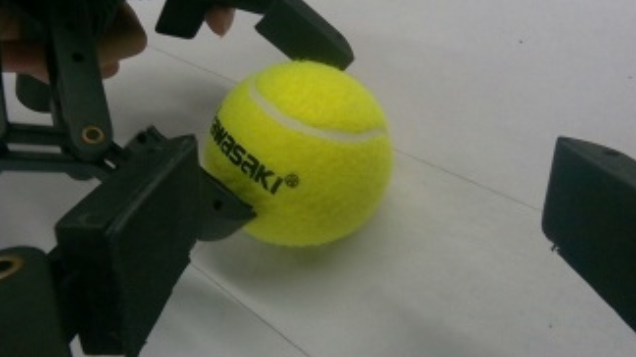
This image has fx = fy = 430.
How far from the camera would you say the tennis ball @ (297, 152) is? 0.127 m
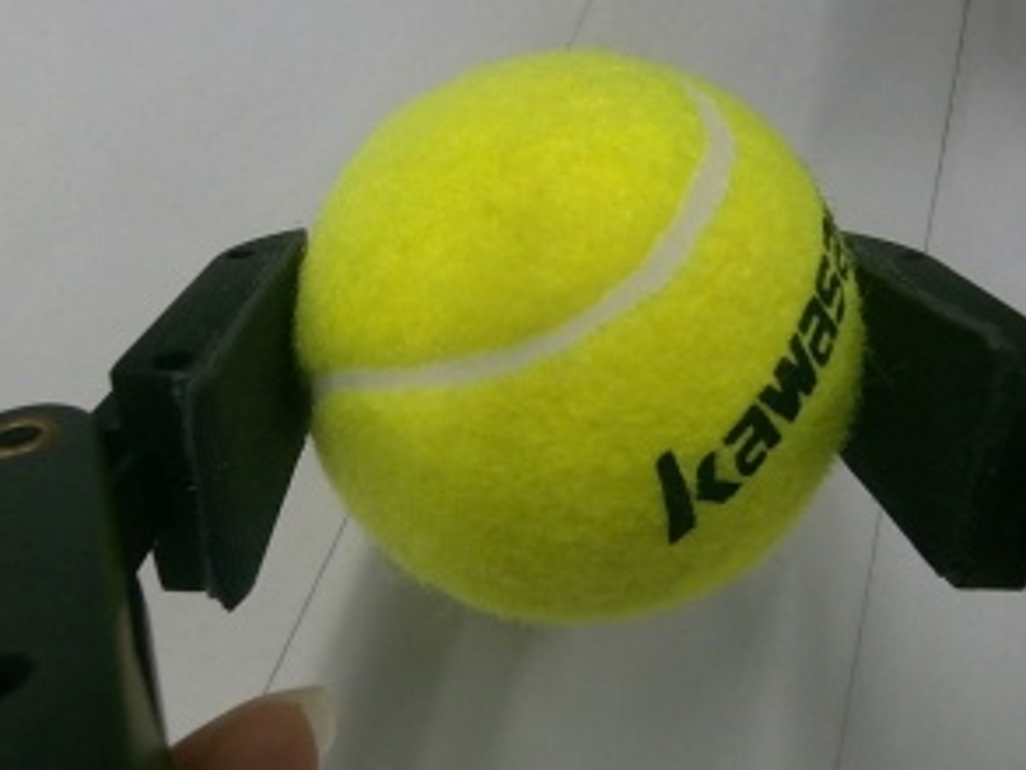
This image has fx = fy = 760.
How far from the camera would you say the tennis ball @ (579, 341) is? 0.060 m
